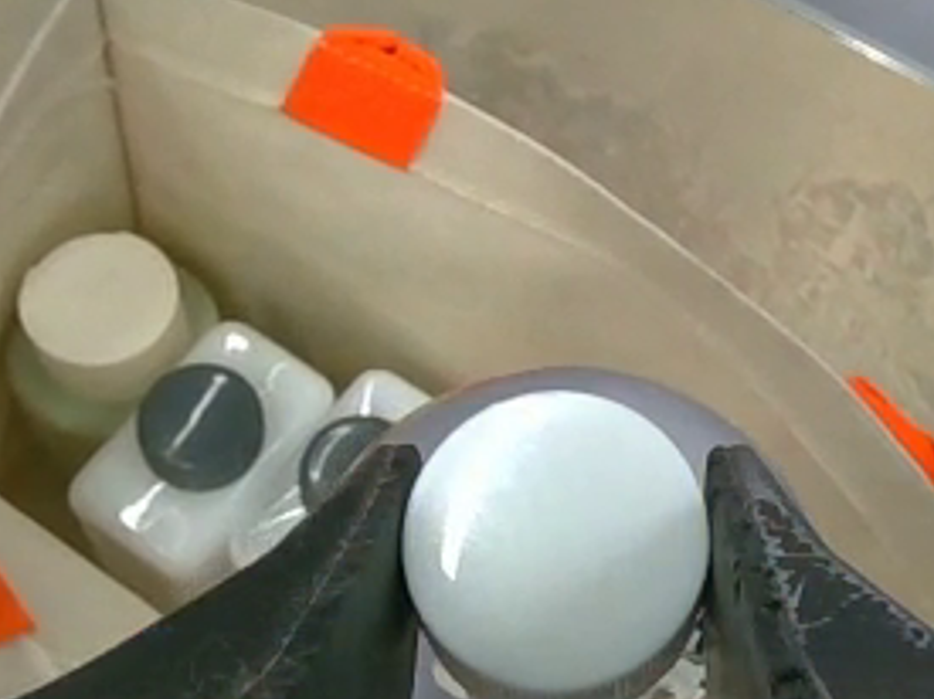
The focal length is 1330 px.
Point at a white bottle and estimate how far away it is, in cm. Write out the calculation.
Pixel: (191, 469)
Endpoints: (134, 415), (263, 508)
Apparent size = √((263 - 134)² + (508 - 415)²) = 159 px
Real size ≈ 4.6 cm
Distance = focal length × real size / apparent size = 1330 × 4.6 / 159 = 38.5 cm
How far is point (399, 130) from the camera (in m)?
0.369
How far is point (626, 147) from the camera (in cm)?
66.9
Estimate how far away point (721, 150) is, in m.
0.679
